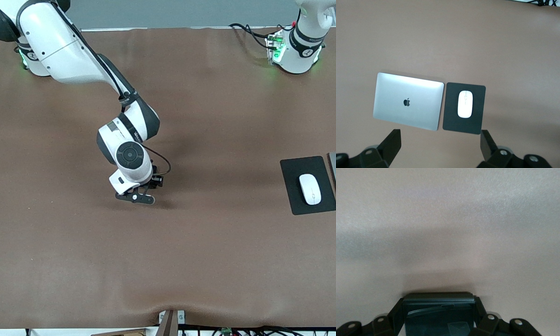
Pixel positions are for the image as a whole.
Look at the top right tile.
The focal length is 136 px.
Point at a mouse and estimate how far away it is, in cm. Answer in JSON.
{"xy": [465, 103], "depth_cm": 55.2}
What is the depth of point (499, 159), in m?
0.096
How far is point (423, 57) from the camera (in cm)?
58.6
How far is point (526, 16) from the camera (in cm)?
53.3
